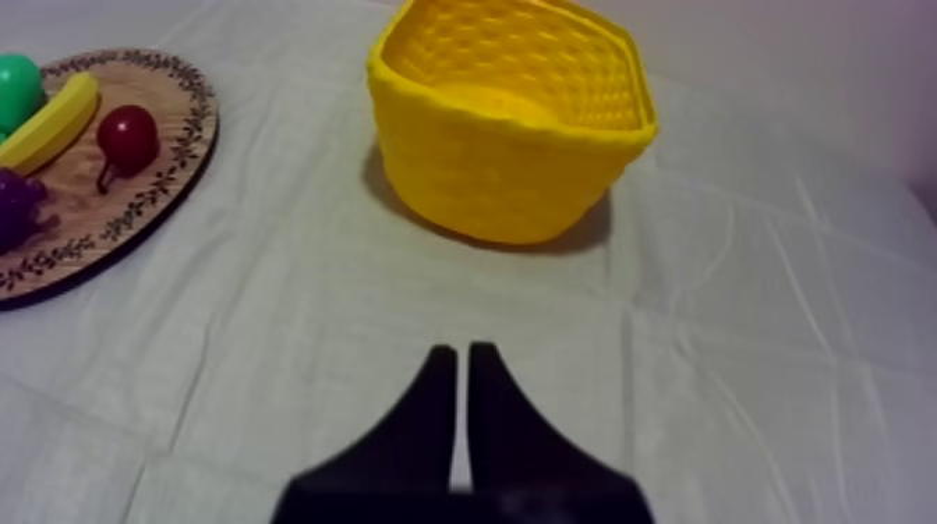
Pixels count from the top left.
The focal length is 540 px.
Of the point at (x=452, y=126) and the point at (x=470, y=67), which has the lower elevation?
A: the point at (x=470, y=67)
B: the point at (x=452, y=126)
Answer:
A
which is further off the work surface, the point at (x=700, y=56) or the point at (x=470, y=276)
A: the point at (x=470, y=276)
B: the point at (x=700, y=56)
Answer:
B
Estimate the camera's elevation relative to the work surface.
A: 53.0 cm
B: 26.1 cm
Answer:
B
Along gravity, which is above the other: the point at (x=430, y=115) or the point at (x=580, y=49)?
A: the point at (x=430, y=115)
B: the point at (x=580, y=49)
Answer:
A
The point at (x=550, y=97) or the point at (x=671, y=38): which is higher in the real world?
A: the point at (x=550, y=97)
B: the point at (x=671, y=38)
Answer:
B
